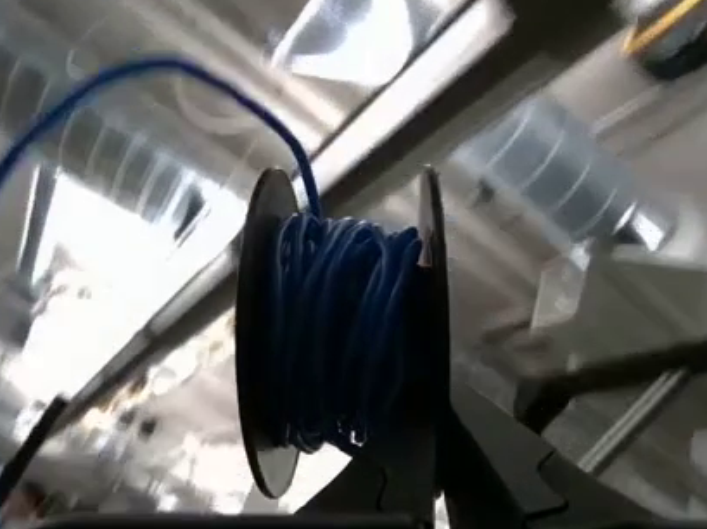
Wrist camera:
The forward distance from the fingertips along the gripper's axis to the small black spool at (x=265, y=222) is 0.022 meters.
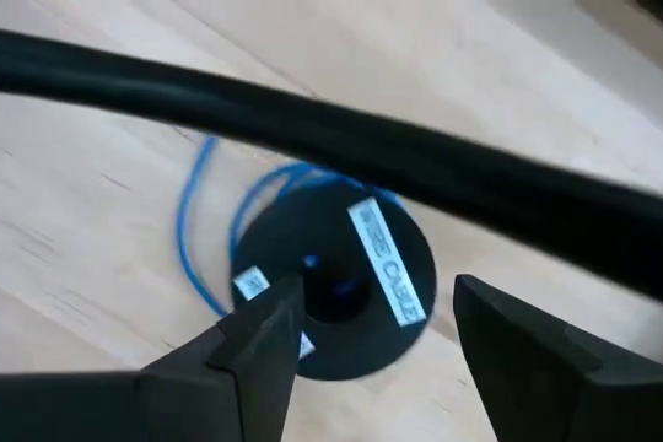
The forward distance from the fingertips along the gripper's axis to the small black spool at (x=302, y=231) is 0.031 meters.
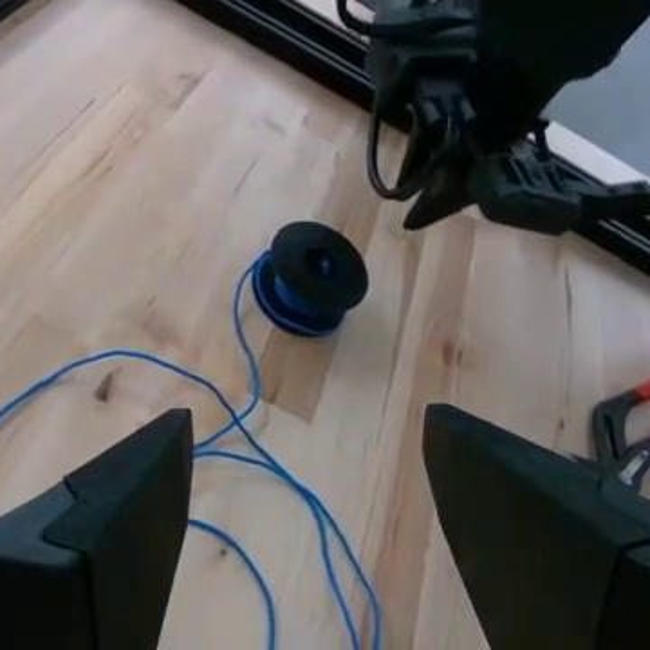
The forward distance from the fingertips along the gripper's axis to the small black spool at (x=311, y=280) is 0.249 meters.
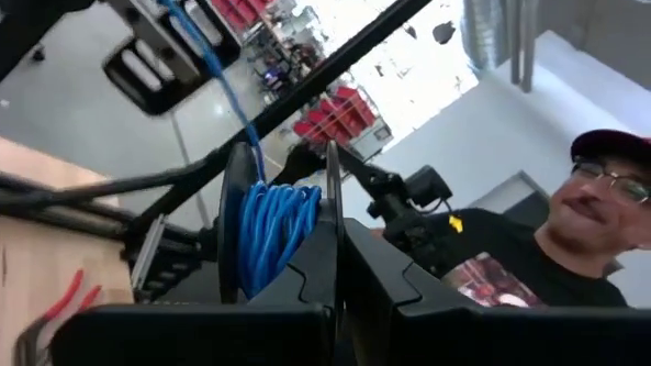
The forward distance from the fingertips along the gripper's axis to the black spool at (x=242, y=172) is 0.021 meters.
